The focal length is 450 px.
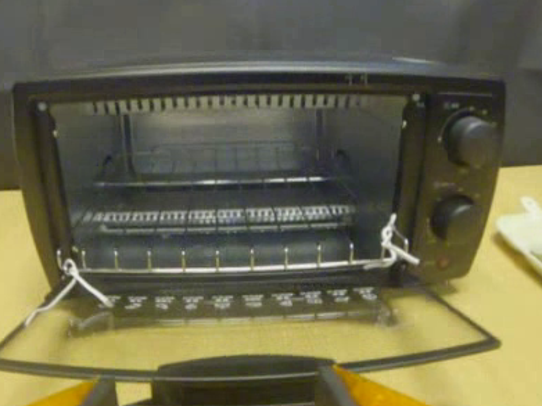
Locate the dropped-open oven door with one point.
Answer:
[239,338]

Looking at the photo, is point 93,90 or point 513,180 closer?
point 93,90

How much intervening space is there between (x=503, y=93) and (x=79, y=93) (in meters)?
0.307

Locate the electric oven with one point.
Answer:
(259, 179)

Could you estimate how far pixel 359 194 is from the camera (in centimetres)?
41.1

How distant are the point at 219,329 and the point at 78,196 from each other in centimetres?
16.7

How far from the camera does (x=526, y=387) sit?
0.237 metres

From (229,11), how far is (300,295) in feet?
1.590

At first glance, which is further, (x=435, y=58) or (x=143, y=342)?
(x=435, y=58)

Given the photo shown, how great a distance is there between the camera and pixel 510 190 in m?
0.608

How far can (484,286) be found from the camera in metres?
0.366

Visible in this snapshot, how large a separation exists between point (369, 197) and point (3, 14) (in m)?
0.584

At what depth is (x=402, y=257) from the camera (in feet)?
1.087

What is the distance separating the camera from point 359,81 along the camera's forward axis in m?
0.282

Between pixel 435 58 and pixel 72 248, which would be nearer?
pixel 72 248

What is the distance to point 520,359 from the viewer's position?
0.265 metres

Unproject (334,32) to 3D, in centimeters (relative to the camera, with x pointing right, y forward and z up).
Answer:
(10.6, 63.3, 29.4)

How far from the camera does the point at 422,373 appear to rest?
26.8cm

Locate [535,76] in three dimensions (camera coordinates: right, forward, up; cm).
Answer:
(51.4, 70.4, 25.6)
